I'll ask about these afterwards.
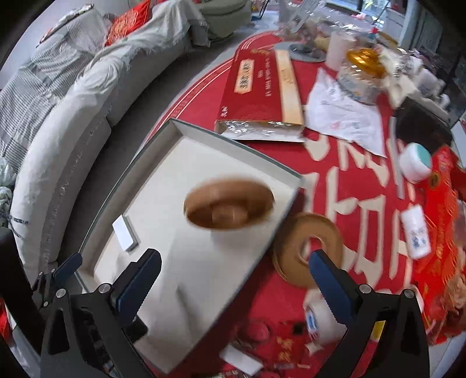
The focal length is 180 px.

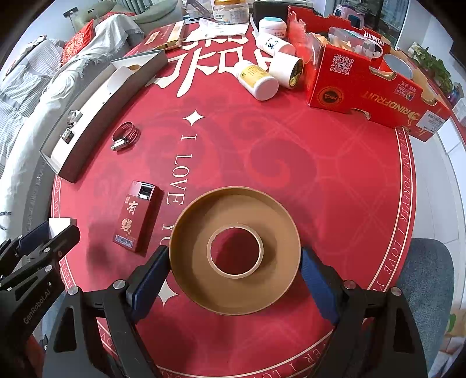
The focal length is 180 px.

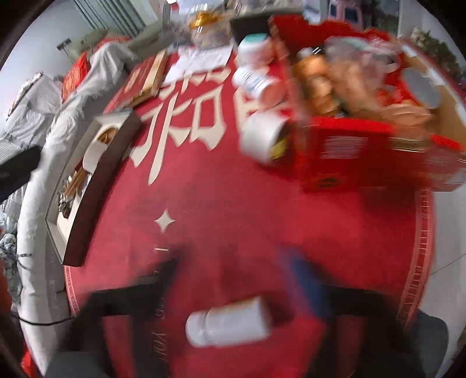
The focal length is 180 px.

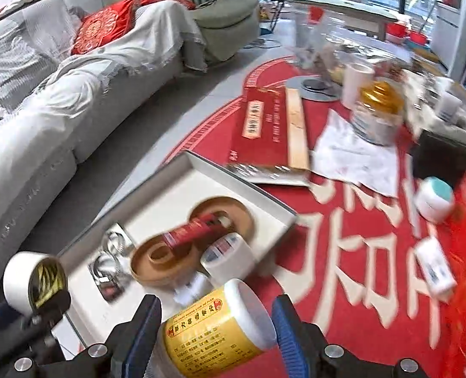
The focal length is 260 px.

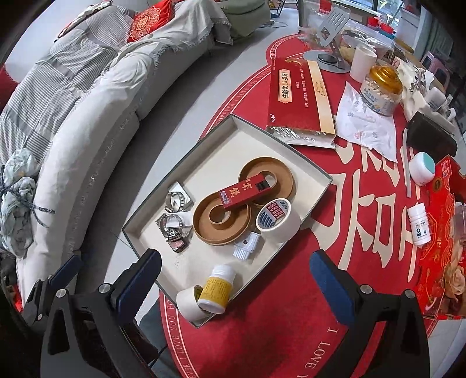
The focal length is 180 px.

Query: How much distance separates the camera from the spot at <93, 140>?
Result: 557 mm
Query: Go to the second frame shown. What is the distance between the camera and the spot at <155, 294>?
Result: 79 mm
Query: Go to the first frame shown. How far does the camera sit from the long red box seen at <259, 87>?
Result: 258 mm
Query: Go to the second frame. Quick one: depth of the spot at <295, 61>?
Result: 160 mm
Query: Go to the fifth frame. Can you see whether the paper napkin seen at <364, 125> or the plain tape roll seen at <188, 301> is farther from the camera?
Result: The paper napkin
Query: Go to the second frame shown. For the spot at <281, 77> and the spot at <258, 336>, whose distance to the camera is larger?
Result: The spot at <281, 77>
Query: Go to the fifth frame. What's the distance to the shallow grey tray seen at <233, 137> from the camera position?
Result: 318 mm
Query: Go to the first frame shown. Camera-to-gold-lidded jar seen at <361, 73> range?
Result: 202 mm
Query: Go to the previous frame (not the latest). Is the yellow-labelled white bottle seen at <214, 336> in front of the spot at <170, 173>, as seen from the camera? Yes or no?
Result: Yes
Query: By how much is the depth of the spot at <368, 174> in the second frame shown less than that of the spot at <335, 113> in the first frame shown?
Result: 89 mm
